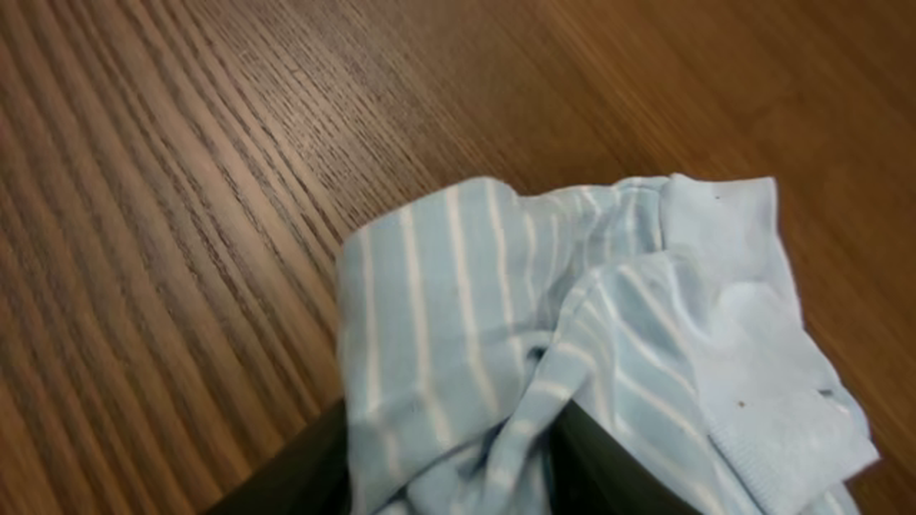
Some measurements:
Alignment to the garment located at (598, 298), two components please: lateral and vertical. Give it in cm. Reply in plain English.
3.4 cm right and 1.6 cm up in the end effector's frame.
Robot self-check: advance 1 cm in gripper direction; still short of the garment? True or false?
true
